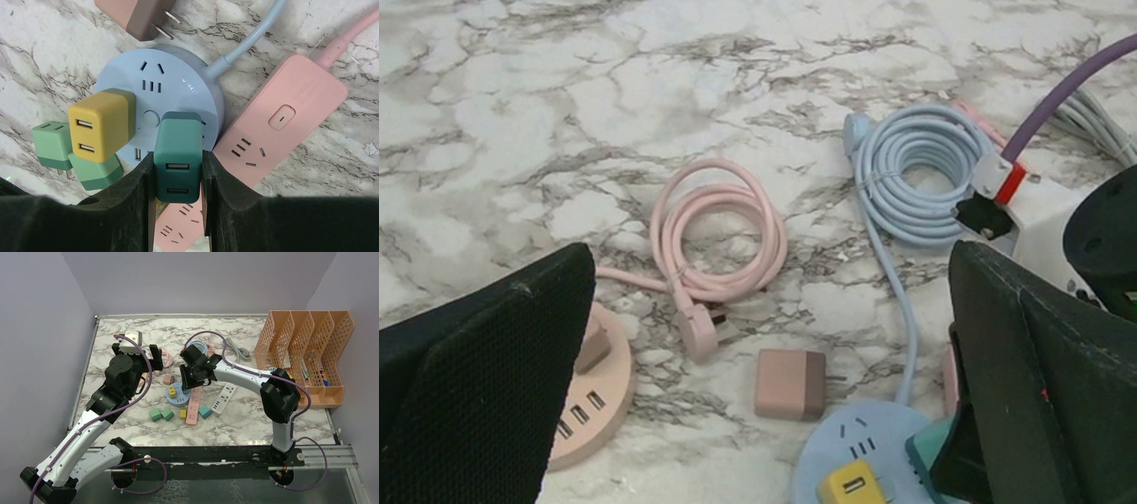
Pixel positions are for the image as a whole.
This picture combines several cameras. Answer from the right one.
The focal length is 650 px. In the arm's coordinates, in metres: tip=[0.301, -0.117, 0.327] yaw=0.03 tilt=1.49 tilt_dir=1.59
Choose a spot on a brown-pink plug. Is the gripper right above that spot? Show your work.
Brown-pink plug: at (787, 383)
Where the gripper would land: (728, 487)
Gap right in the image ~ 0.034 m
Gap up in the image ~ 0.059 m
Image right, in the arm's axes = (cos(yaw), sin(yaw)) = (cos(0.03), sin(0.03)) = (1.000, 0.030)
Image up, in the arm's axes = (-sin(yaw), cos(yaw)) = (-0.030, 1.000)
Move = gap right * image right + gap up * image up = 0.034 * (1.000, 0.030) + 0.059 * (-0.030, 1.000) = (0.032, 0.060) m
Target = tip + move = (0.301, -0.117) + (0.032, 0.060) = (0.333, -0.057) m
Distance to move = sqrt(0.032**2 + 0.060**2) = 0.068 m
Lined up (within 0.02 m)? 0.068 >= 0.02, so no
